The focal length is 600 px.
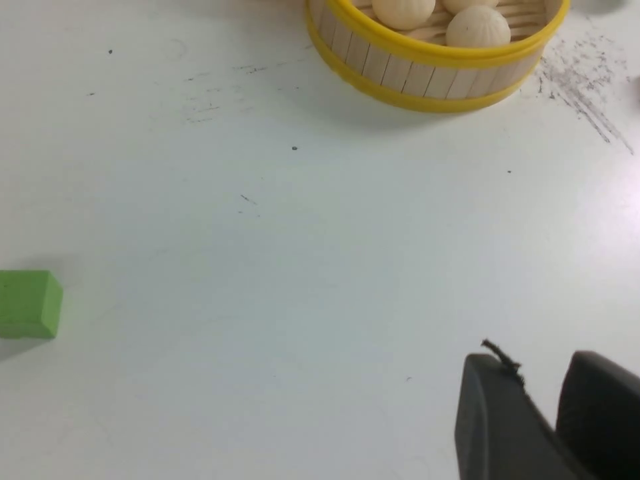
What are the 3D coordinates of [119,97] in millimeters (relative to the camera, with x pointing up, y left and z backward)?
(117, 165, -492)

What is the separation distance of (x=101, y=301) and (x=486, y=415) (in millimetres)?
362

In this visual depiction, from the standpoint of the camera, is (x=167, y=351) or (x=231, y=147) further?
(x=231, y=147)

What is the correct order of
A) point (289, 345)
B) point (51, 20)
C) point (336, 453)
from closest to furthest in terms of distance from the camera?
point (336, 453), point (289, 345), point (51, 20)

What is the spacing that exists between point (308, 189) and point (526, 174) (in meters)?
0.182

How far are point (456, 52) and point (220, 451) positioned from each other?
1.097 ft

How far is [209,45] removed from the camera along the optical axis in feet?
1.733

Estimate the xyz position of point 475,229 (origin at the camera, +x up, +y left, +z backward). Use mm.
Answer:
(8, -120, -471)

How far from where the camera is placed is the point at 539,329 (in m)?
0.439

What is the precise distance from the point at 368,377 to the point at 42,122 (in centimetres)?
32.0

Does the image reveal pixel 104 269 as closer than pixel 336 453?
No

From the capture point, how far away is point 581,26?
0.596 meters

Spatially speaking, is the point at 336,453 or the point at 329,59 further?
the point at 329,59

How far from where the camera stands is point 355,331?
42.0 cm

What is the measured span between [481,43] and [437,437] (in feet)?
0.999

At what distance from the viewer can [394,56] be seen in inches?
18.77

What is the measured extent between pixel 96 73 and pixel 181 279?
0.204 m

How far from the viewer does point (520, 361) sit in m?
0.425

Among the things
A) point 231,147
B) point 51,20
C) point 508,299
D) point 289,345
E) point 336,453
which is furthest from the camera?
point 51,20

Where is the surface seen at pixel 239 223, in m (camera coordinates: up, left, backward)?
(0.012, 0.060, -0.450)

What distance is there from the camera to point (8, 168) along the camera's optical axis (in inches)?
17.72

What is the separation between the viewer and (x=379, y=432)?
389mm

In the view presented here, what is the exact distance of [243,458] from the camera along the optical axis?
37.2 centimetres
